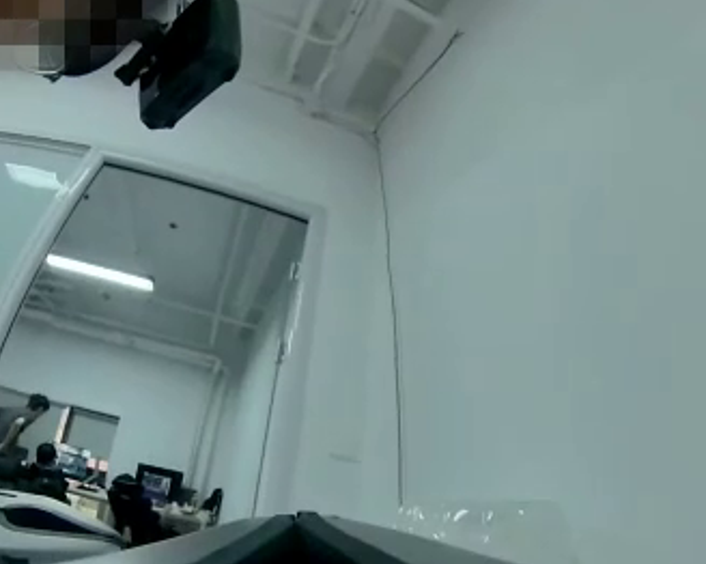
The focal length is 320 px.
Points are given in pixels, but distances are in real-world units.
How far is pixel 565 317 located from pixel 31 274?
1.392 metres

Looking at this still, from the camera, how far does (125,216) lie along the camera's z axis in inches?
118.01

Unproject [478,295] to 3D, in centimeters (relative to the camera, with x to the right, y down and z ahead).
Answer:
(29.1, 2.6, 75.3)

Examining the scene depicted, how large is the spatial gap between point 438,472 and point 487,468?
13.6 cm

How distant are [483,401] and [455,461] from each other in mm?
140

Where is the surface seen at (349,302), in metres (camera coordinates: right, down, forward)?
(-0.011, 0.075, 1.217)

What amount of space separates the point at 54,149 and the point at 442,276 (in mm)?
1523

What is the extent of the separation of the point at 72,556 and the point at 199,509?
4.068 m

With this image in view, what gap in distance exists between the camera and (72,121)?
1.099 m

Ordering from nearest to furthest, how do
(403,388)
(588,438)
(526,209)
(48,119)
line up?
(588,438), (526,209), (403,388), (48,119)

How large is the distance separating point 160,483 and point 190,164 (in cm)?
365.5

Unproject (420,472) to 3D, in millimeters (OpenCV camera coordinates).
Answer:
(172, 433, 675)

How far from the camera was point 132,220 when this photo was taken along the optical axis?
120.17 inches

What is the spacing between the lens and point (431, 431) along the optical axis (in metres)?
0.706

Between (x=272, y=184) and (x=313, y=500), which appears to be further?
(x=272, y=184)

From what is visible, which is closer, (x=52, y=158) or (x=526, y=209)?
(x=526, y=209)

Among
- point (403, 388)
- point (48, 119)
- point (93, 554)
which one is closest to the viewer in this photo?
point (93, 554)

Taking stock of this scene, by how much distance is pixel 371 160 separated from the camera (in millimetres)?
1796

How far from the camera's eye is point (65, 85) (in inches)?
47.22

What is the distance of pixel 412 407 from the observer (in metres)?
0.803

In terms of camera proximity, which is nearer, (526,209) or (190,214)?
(526,209)

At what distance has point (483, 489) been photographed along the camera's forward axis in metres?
0.522

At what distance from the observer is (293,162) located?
1.506m
